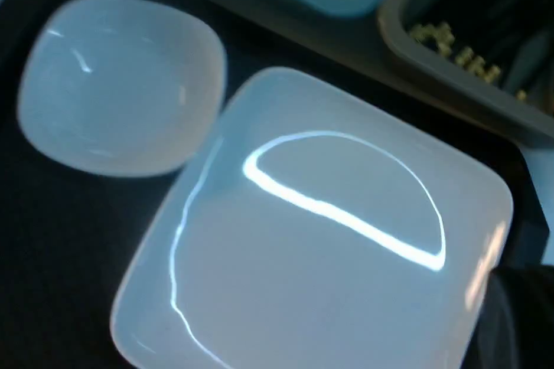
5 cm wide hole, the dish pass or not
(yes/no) no
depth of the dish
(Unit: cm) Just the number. 38.5
